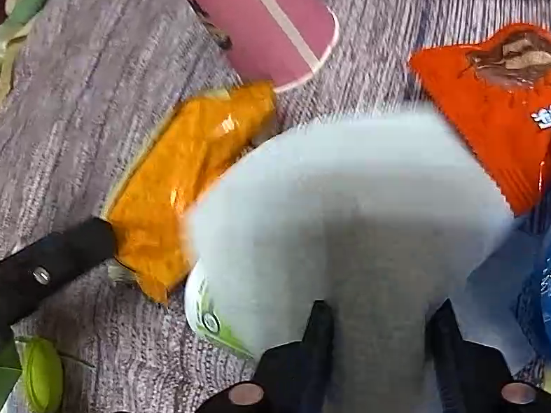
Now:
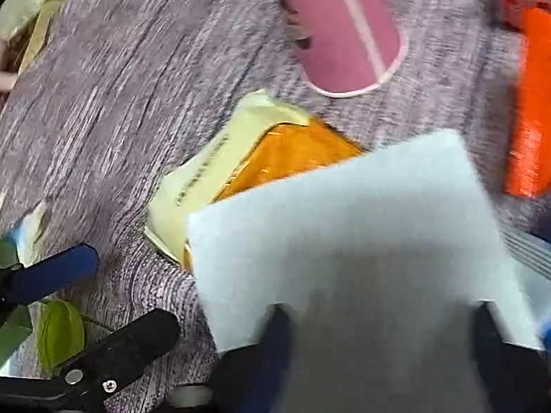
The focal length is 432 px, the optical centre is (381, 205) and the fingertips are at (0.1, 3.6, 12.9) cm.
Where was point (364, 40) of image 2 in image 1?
[286, 32]
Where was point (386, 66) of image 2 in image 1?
[318, 53]
